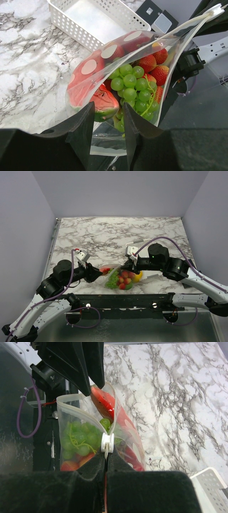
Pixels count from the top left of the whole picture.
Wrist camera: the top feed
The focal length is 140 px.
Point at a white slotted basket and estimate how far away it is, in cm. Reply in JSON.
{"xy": [103, 21], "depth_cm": 53.9}
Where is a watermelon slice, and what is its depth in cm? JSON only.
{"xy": [103, 101], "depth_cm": 15.4}
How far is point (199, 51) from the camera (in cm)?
45.4
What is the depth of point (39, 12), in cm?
44.4
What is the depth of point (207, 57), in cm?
44.2
